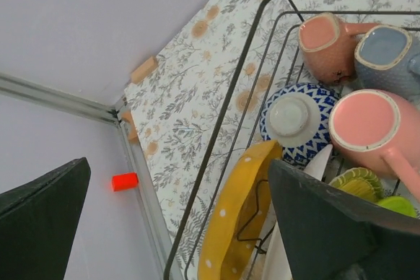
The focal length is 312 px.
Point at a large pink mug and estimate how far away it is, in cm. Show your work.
Pixel: (378, 128)
Endpoints: (374, 171), (414, 107)
Apparent size = √((414 − 374)² + (171 − 107)²) = 75 px
Real size ≈ 6.5 cm
Depth = focal length × real size / apparent size = 312 × 6.5 / 75 = 27.0 cm
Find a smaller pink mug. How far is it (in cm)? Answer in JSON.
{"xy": [326, 42], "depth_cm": 32.7}
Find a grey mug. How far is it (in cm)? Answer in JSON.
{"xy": [392, 60], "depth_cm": 28.2}
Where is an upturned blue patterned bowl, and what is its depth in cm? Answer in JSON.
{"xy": [295, 118], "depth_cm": 36.6}
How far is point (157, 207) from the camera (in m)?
0.606
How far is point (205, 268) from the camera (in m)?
0.274
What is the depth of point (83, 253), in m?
0.522
